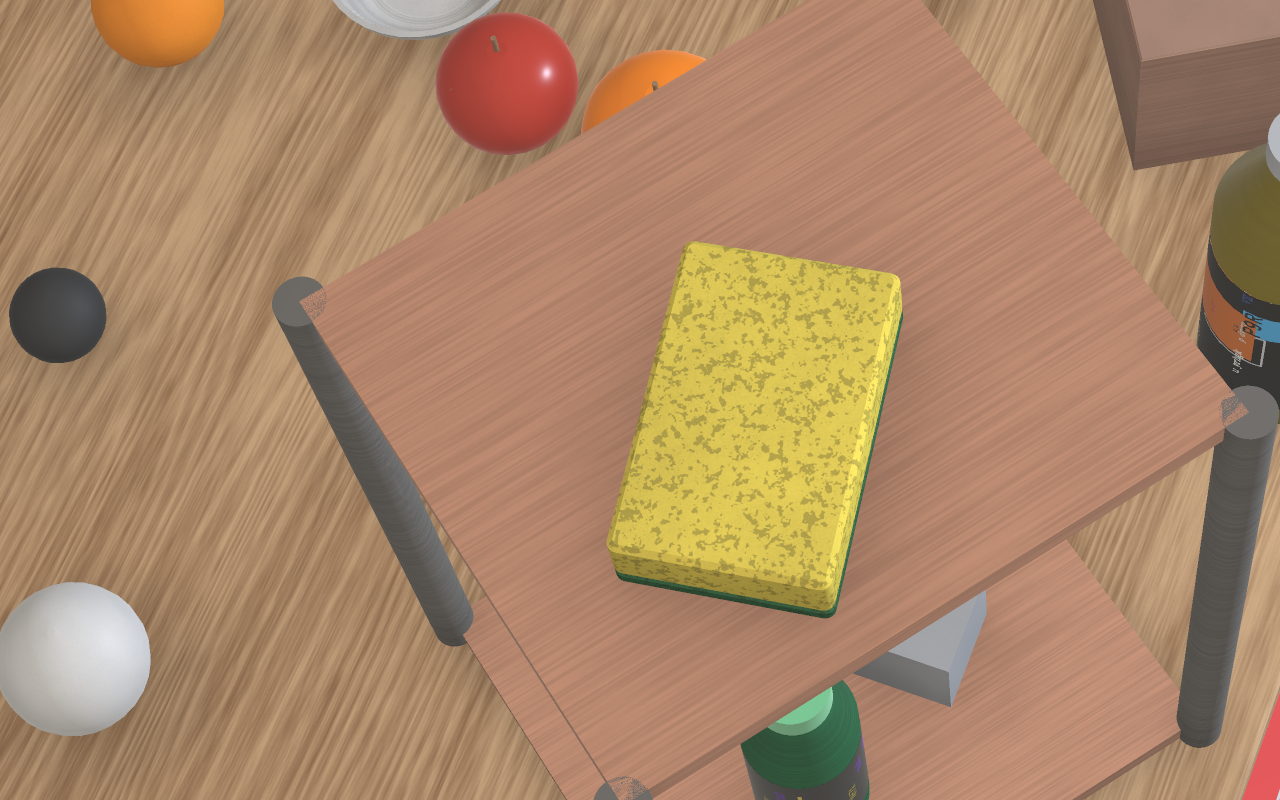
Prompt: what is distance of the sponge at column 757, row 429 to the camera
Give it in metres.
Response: ~0.96 meters

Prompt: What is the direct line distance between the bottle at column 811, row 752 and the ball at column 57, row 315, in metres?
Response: ~0.41 meters

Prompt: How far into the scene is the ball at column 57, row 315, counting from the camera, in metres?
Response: ~1.35 meters

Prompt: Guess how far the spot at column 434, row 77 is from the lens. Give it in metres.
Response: ~1.43 meters

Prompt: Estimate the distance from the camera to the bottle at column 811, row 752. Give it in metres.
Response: ~1.15 meters

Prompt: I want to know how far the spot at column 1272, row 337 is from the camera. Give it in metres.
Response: ~1.23 meters

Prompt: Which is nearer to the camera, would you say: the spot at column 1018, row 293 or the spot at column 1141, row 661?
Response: the spot at column 1018, row 293

